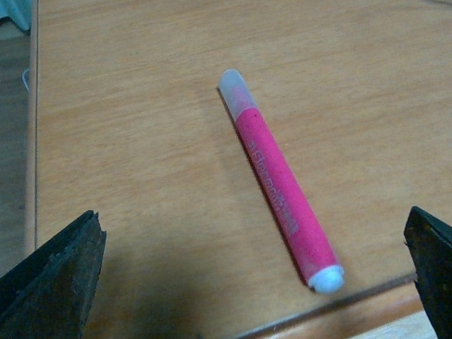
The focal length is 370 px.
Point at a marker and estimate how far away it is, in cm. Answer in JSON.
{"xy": [280, 180], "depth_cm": 16.5}
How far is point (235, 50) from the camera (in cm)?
25.7
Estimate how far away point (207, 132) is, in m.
0.204
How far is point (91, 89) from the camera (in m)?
0.235
